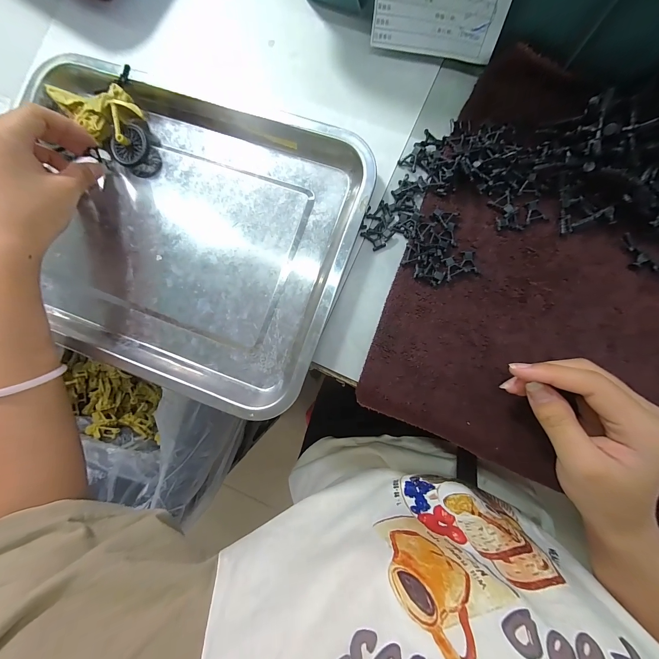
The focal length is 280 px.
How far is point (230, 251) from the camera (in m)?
0.251
